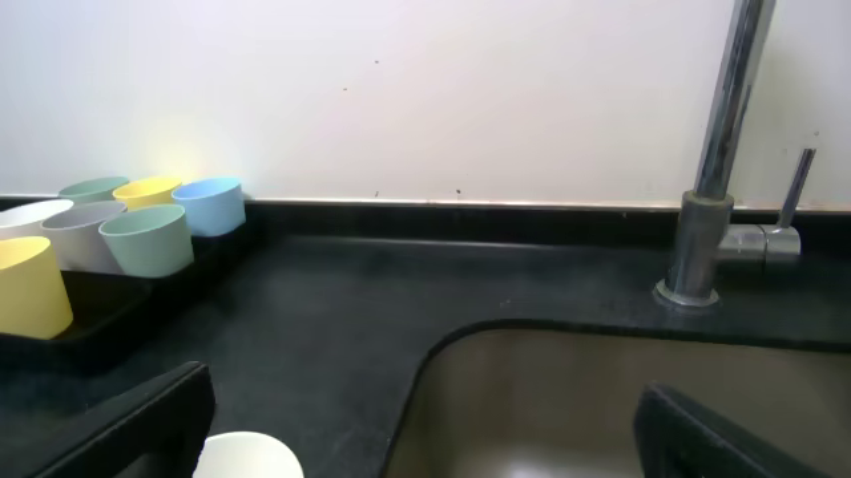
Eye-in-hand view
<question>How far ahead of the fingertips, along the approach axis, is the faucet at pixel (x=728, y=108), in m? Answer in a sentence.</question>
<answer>Moving straight along its axis, the tool tip reaches the level of the faucet at pixel (x=728, y=108) after 0.265 m.</answer>
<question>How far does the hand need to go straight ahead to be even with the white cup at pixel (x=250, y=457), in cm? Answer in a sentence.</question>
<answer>The axial distance from the jaws to the white cup at pixel (x=250, y=457) is 9.7 cm.</answer>
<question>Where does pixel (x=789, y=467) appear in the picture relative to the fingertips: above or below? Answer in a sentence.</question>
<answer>In the picture, pixel (x=789, y=467) is below the fingertips.</answer>
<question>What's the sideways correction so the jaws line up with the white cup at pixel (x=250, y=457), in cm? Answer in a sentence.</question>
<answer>Lining my fingers up with the white cup at pixel (x=250, y=457) takes a sideways move of 10.6 cm left.</answer>
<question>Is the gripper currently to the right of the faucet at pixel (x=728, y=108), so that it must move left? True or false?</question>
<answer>false</answer>
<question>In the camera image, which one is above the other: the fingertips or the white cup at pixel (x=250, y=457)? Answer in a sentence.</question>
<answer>The fingertips appear above the white cup at pixel (x=250, y=457) in the camera image.</answer>
